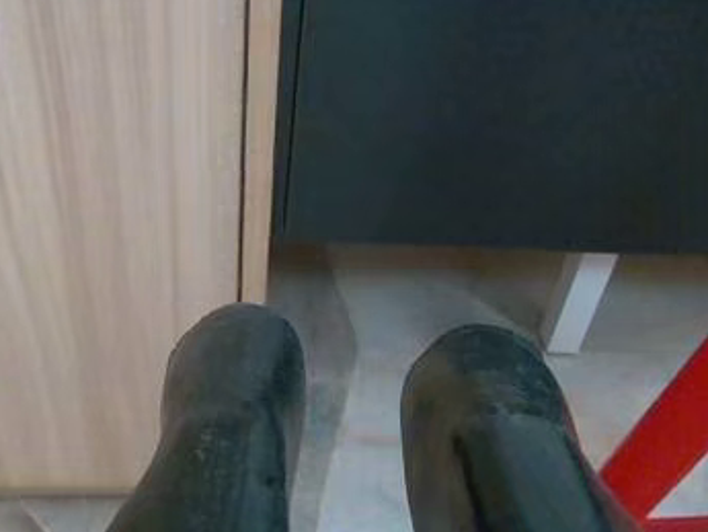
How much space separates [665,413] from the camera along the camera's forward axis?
0.51m

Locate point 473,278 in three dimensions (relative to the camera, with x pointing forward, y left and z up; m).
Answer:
(1.105, -0.153, -0.018)

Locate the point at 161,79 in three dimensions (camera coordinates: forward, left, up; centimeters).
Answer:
(44.0, 10.1, 9.7)

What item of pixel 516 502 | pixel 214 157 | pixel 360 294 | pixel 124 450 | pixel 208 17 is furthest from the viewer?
pixel 360 294

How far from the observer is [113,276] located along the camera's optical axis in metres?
0.52

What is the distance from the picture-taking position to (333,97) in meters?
0.64

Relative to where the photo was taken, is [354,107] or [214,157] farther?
[354,107]

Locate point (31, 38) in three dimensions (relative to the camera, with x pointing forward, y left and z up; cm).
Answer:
(41.7, 16.2, 11.4)

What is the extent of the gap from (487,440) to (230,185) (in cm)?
42.7

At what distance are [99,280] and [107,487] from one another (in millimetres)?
234

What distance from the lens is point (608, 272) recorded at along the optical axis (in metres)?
0.92

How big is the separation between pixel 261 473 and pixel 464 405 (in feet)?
0.07

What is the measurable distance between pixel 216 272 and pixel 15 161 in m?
0.14

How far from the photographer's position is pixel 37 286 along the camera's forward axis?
520mm

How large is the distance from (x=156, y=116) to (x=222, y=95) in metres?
0.04

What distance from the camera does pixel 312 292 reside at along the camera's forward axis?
3.414 ft

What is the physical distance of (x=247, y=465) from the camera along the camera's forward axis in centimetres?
7.0

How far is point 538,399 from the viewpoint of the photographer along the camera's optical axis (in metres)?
0.08

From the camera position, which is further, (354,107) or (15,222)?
(354,107)

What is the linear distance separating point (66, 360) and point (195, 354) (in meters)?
0.51

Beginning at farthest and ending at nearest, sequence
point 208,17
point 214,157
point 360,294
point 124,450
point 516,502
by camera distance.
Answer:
point 360,294, point 124,450, point 214,157, point 208,17, point 516,502

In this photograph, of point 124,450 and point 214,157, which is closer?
point 214,157

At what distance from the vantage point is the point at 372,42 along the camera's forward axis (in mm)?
616
